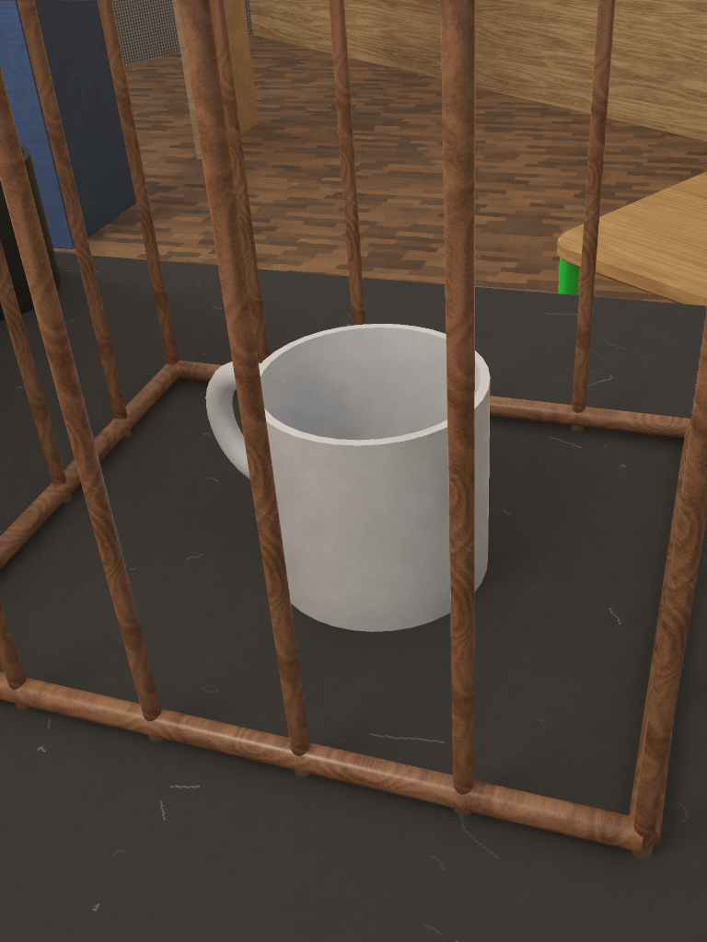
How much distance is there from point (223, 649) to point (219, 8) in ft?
0.780

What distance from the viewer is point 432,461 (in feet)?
1.029

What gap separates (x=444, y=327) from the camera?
0.527 meters

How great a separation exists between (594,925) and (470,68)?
204 millimetres

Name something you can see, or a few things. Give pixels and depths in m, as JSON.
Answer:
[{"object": "mug", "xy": [363, 490], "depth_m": 0.314}]

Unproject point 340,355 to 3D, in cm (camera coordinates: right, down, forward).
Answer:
(-0.5, -4.2, 37.1)

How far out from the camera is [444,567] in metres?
0.340

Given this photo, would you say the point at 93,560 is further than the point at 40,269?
Yes

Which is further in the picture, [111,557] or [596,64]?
[596,64]

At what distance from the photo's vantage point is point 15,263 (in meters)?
0.559

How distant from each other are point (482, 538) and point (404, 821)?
4.15 inches

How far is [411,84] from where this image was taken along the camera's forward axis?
389.2 cm

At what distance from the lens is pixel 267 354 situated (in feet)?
1.554

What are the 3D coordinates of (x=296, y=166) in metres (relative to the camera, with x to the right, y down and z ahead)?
(-0.176, -0.947, 3.202)

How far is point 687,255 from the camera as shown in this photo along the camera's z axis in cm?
138.1

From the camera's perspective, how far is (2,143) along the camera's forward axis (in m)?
0.211

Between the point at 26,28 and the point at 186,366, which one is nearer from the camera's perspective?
the point at 26,28

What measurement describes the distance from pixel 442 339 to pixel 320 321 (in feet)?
0.632
